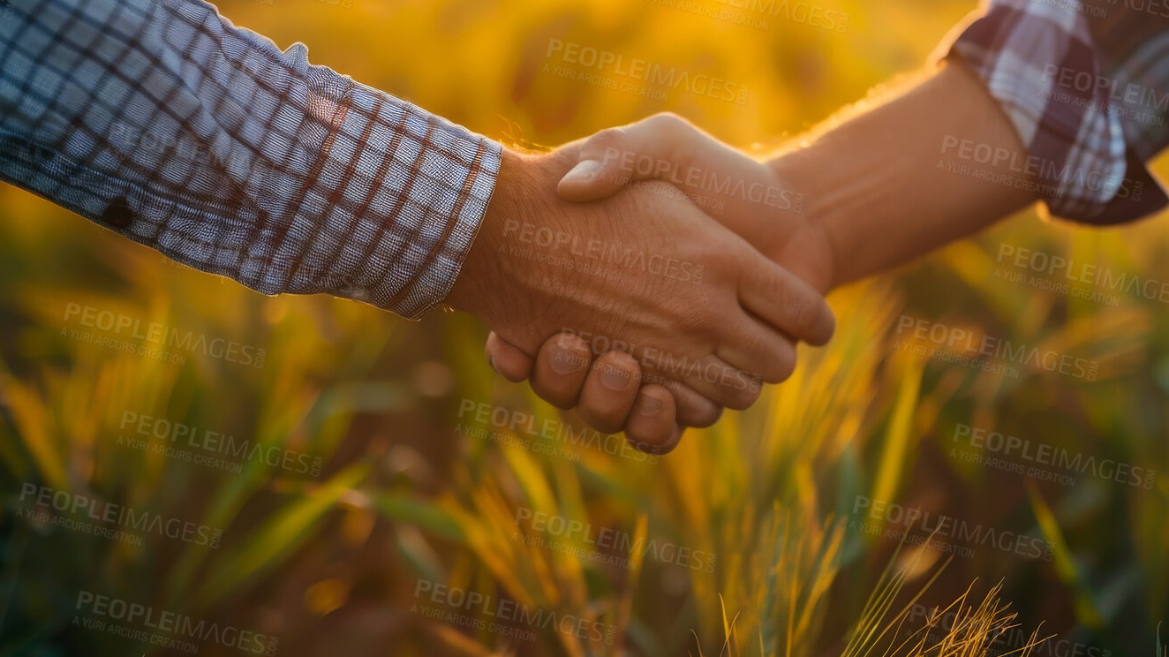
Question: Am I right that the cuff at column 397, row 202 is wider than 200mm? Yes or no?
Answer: no

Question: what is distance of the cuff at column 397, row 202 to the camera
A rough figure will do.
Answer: 17in

